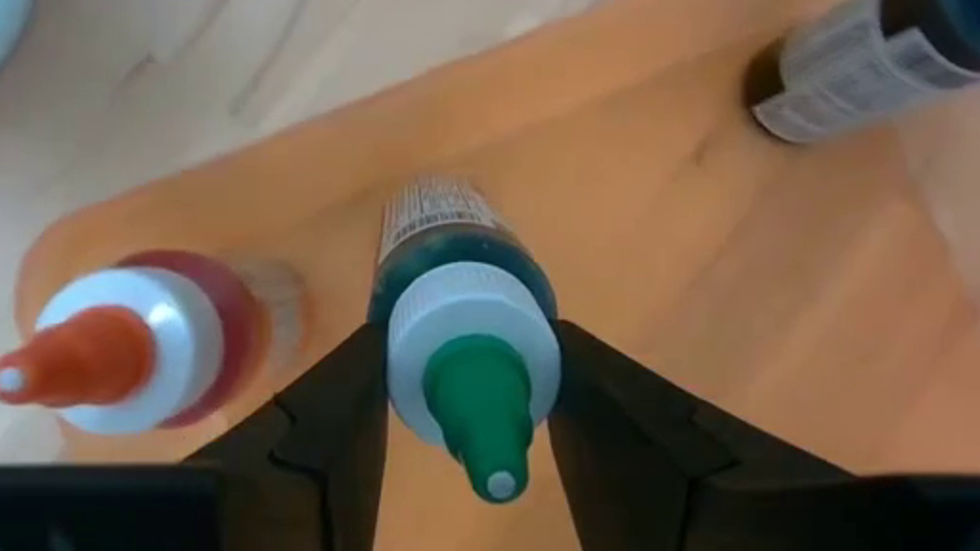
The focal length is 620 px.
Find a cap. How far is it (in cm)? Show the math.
Pixel: (477, 381)
Edge pixels: (445, 437), (528, 398)
Size in pixels = √((528 - 445)² + (437 - 398)²) = 92 px
Physical size ≈ 1.3 cm
Distance = focal length · physical size / size in pixels = 620 · 1.3 / 92 = 8.8 cm
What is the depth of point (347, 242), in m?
0.197
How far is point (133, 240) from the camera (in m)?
0.197
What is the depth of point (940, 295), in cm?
19.7
